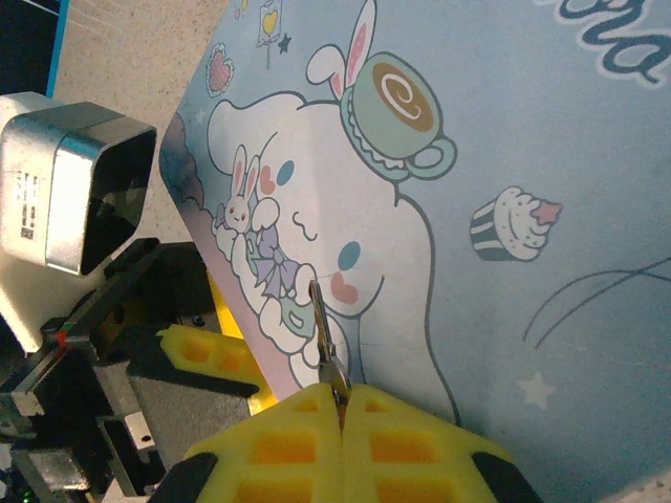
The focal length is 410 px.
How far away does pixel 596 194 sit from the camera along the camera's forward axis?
0.068 meters

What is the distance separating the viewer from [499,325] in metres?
0.077

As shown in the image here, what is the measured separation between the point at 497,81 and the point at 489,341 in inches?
2.01

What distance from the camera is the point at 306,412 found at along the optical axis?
7.7cm

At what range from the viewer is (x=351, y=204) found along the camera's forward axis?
0.102 metres

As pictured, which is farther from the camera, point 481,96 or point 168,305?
point 168,305

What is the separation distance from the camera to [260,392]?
119 millimetres

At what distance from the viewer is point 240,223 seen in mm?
131

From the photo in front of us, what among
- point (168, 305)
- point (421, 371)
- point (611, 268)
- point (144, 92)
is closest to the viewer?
point (611, 268)

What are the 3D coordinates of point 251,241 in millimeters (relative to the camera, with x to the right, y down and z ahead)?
(-26, -4, 126)

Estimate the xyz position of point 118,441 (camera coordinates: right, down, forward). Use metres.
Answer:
(-0.072, 0.061, 0.134)

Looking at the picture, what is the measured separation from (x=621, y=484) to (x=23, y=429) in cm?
14.9

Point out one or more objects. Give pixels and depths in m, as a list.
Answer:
- box (503,157): 0.079 m
- key (322,335): 0.101 m

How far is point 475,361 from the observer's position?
0.079 meters

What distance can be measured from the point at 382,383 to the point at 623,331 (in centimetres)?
4.8

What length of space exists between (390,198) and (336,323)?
33mm

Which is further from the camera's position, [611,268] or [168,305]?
[168,305]

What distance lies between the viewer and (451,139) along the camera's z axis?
0.086m
